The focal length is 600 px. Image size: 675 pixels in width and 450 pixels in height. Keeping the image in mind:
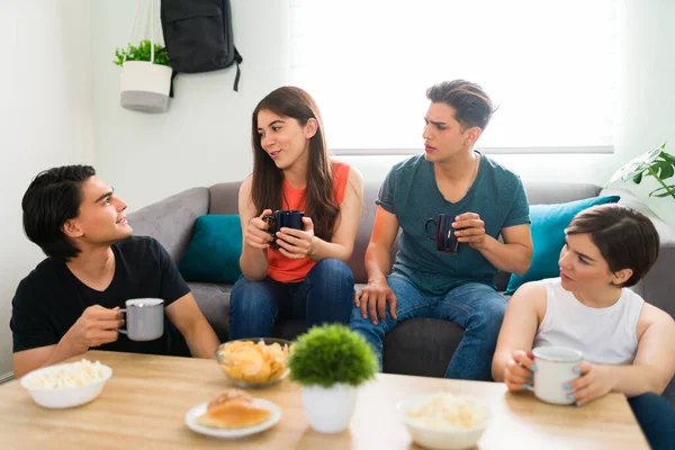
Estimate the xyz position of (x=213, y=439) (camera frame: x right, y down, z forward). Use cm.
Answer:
(-21, 35, 99)

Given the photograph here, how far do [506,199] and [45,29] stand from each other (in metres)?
2.47

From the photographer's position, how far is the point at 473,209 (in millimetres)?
1989

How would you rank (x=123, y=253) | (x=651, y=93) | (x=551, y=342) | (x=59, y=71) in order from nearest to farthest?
(x=551, y=342), (x=123, y=253), (x=651, y=93), (x=59, y=71)

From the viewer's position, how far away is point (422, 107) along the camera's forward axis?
115 inches

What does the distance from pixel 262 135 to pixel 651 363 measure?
4.38 feet

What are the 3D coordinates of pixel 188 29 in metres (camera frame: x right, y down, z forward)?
(-0.76, -1.00, 3.05)

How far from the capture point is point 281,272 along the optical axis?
2.03m

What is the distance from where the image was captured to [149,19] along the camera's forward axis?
3.27 metres

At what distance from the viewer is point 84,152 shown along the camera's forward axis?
3.40 m

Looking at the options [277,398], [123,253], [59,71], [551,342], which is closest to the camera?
[277,398]

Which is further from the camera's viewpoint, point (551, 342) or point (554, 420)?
point (551, 342)

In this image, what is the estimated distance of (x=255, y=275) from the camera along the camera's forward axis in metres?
1.94

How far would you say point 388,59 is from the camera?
295 centimetres

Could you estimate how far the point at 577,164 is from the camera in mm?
2762

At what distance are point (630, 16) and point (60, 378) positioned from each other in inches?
105

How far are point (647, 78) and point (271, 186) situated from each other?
1784 mm

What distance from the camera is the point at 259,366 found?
1.18m

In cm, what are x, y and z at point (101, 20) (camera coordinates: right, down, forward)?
(-134, -116, 339)

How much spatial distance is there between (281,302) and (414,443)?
107 cm

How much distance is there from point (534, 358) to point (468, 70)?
202 centimetres

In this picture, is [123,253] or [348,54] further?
[348,54]

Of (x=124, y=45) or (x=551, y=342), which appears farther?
(x=124, y=45)
